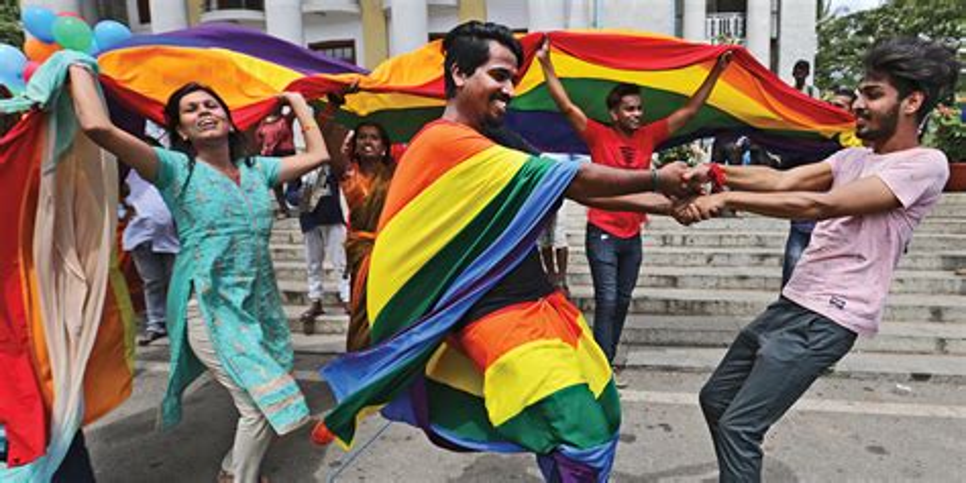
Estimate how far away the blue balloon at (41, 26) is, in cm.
267.4
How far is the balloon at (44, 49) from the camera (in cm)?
278.7
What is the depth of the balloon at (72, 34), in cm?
254.5
